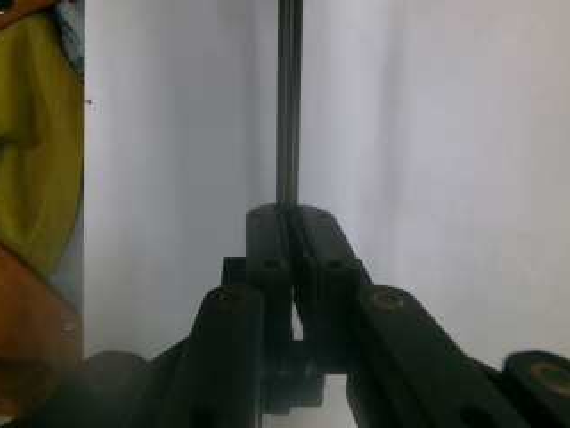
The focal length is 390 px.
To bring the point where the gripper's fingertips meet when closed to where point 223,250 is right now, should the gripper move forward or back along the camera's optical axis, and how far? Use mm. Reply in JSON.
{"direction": "forward", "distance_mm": 51}

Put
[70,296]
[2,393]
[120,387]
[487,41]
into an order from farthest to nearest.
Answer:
[2,393]
[70,296]
[487,41]
[120,387]

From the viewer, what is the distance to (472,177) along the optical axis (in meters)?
0.157

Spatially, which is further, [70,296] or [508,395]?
[70,296]

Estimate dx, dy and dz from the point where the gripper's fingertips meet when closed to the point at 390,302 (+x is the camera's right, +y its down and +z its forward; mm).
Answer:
(20, 8, -42)

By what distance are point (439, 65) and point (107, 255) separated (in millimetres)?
158

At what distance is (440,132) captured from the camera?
0.156 m

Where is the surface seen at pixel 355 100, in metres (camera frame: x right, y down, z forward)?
(0.028, -0.045, 0.157)

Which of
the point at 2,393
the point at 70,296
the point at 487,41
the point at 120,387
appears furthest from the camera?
the point at 2,393

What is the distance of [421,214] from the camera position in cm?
15.9

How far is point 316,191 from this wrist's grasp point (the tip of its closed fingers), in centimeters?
5.2

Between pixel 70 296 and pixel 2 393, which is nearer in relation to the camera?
pixel 70 296

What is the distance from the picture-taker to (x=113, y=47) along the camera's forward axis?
0.520 ft

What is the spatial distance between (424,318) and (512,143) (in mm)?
118

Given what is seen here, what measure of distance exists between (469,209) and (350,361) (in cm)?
10.4

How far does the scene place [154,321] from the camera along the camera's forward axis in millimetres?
167

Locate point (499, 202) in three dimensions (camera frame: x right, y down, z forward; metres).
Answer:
(0.083, -0.005, 0.157)

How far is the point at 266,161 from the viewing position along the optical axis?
6.30 inches

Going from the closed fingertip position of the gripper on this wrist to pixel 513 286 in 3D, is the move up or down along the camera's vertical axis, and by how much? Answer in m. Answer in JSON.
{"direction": "down", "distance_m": 0.020}

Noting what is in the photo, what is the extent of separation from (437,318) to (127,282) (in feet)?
0.433

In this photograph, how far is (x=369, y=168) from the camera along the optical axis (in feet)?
0.520

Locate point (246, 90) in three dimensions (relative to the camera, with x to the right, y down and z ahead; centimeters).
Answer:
(-1.6, -5.1, 15.8)

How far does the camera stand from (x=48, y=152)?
0.229 m

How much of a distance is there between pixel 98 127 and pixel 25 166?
0.098 m

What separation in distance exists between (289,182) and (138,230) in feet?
0.318

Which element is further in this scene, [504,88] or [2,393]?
[2,393]

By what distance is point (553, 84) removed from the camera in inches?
6.03
